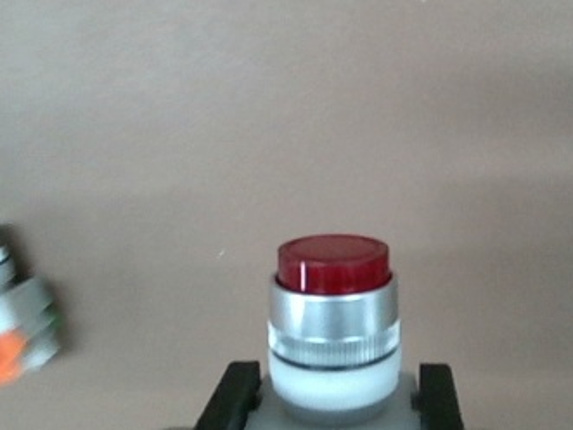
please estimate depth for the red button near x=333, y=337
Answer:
13.3 cm.
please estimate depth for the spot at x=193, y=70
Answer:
28.6 cm.
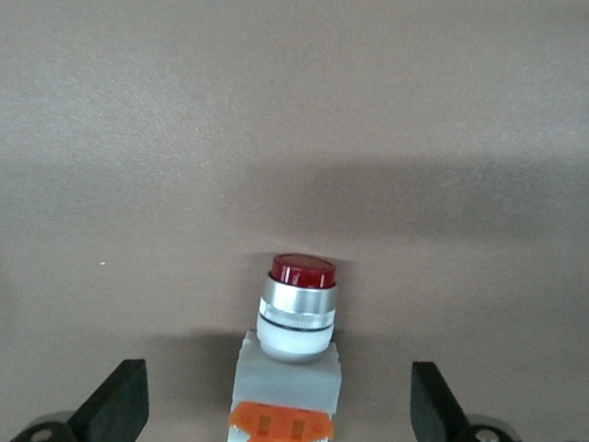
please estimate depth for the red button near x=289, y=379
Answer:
15.7 cm.
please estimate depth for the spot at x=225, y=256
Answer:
18.0 cm.
